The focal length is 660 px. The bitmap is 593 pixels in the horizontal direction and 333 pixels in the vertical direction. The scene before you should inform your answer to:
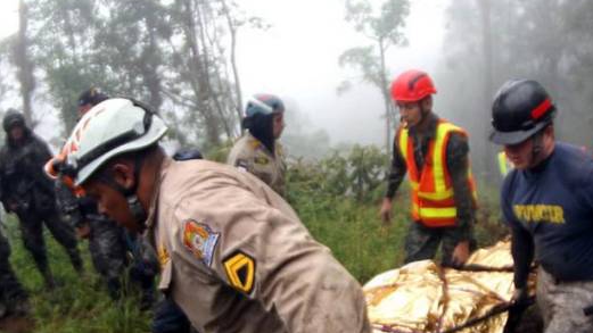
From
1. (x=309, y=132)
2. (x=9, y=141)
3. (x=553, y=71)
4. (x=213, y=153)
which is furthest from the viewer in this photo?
(x=309, y=132)

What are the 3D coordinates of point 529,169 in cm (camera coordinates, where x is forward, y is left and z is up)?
(283, -101, -2)

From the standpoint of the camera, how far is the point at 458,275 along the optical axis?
353cm

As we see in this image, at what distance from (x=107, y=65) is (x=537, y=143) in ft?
54.8

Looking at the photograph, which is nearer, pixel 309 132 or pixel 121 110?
pixel 121 110

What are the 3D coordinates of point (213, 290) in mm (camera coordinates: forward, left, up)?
(1766, 223, -335)

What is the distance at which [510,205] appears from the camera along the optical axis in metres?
3.03

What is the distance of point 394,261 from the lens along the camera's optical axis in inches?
224

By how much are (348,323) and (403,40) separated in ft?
91.3

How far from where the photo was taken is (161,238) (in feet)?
5.96

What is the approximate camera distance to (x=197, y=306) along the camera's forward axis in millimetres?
1861

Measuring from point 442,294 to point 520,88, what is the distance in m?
1.11

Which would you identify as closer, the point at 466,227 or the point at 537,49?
the point at 466,227

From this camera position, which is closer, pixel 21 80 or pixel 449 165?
pixel 449 165

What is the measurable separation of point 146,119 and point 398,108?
235 centimetres

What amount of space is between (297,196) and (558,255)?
6206 mm

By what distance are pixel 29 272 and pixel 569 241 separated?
19.9 feet

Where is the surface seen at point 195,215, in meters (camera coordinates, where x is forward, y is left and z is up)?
(1.62, 0.25, -0.12)

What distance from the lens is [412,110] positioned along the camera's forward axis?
392 centimetres

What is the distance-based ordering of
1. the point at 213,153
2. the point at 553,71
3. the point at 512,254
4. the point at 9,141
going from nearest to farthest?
the point at 512,254 < the point at 9,141 < the point at 213,153 < the point at 553,71

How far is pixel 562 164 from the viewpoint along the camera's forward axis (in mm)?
2719

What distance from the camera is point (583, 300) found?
2.75 metres

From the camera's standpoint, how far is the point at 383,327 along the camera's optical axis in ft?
9.86
